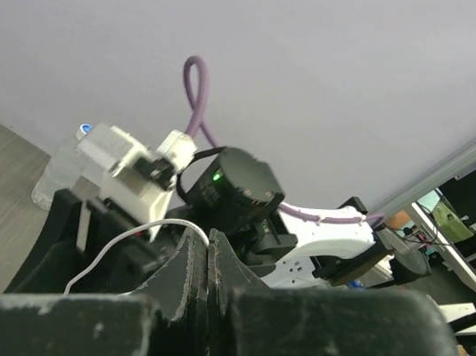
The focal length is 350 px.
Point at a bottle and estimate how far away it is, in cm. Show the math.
Pixel: (66, 165)
Edges: (52, 157), (79, 175)
Span in the image = √((79 - 52)² + (175 - 157)²) = 32 px
Actual span ≈ 5.9 cm
Depth = focal length × actual span / span in the image = 350 × 5.9 / 32 = 64.5 cm
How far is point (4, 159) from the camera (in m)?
0.729
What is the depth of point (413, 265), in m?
1.675
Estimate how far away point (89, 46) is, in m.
0.702
